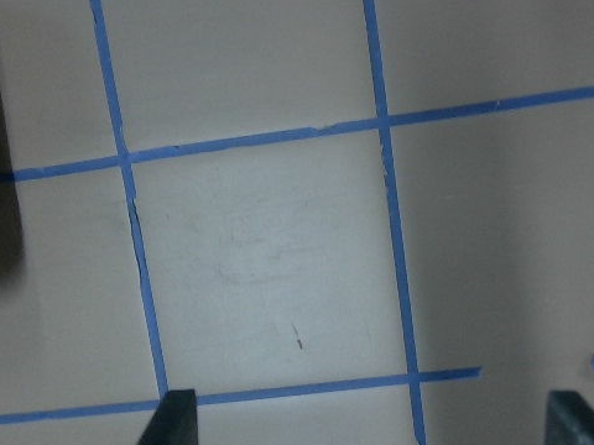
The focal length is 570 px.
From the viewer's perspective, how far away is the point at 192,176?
0.530m

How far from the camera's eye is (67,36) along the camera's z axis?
51.9 centimetres

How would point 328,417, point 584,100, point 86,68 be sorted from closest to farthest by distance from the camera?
point 584,100
point 86,68
point 328,417

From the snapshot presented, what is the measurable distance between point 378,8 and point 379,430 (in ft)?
1.281

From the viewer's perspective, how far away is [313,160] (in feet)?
1.694

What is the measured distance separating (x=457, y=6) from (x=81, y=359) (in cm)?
47.9

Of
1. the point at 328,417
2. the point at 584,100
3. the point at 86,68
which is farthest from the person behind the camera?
the point at 328,417

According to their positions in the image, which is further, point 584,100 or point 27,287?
point 27,287

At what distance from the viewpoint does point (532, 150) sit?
0.495 metres

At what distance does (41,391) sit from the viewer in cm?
58.1

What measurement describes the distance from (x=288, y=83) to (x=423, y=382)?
11.97 inches

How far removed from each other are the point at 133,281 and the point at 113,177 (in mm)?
100

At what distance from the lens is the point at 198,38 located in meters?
0.508

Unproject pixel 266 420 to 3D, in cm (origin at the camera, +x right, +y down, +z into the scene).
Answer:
(-2.9, 19.1, 56.3)

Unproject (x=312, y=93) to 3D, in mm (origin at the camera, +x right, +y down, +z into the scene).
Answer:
(14, -115, 506)

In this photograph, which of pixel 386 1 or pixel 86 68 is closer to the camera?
pixel 386 1

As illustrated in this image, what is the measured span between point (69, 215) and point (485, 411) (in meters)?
0.431

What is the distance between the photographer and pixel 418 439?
551mm

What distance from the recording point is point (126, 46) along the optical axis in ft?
1.692

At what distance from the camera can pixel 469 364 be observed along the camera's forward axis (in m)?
0.534

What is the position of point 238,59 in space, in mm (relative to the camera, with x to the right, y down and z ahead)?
(-52, -145, 508)

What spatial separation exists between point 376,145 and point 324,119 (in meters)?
0.052
